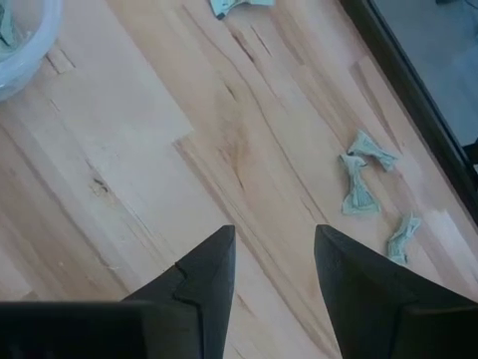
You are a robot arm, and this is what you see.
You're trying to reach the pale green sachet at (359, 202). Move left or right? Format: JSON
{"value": "right"}
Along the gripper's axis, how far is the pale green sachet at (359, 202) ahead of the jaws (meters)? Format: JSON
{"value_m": 0.158}
